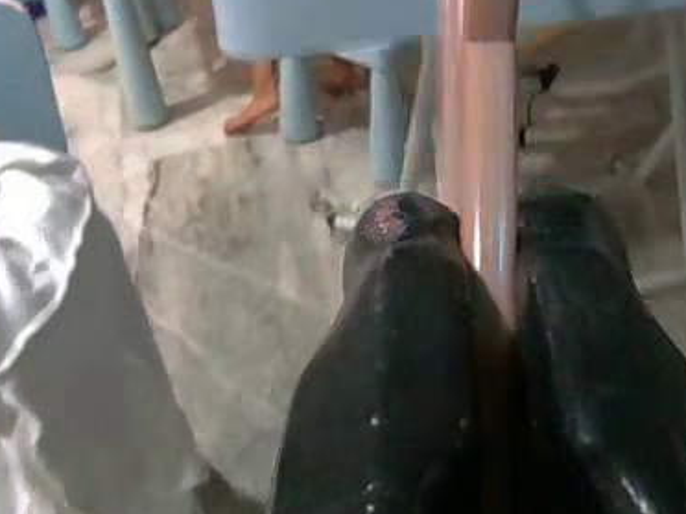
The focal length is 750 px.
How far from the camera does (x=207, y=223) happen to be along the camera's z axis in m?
1.34

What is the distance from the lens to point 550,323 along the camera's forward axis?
66mm

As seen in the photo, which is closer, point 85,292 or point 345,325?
point 345,325

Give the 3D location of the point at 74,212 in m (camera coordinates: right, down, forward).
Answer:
(-0.153, -0.027, 0.448)

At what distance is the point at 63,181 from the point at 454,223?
42.3cm

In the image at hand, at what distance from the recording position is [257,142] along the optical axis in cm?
149.8

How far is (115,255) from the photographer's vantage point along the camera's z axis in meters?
0.47

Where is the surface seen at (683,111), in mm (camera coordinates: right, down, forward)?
(425, -181, 880)

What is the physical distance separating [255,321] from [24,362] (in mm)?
781

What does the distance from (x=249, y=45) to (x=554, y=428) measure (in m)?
0.31

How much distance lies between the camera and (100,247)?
0.45 meters

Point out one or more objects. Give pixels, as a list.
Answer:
- hanger (478,17)

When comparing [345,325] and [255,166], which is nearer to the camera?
[345,325]

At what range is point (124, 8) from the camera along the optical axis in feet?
4.64

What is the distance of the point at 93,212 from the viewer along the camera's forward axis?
0.46 meters

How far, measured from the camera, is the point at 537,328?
67 millimetres

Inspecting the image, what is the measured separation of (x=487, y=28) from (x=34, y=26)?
61.4 centimetres

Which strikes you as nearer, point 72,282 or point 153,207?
point 72,282
